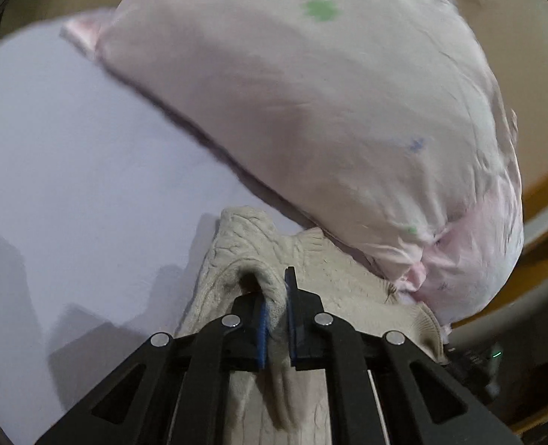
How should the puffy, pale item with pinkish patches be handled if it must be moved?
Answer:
Grasp an edge gently and lift.
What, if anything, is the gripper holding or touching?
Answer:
The gripper is touching a beige piece of fabric.
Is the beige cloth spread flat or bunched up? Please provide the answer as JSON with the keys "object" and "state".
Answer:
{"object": "beige cloth", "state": "bunched up"}
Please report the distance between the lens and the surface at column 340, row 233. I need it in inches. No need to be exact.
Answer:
10 inches.
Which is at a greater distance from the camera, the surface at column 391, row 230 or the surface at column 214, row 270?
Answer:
The surface at column 391, row 230.
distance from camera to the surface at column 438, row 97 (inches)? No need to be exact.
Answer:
6 inches.
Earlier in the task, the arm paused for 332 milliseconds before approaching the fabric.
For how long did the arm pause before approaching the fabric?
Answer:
The arm paused for 332 milliseconds.
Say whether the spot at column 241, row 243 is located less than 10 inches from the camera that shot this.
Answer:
Yes.
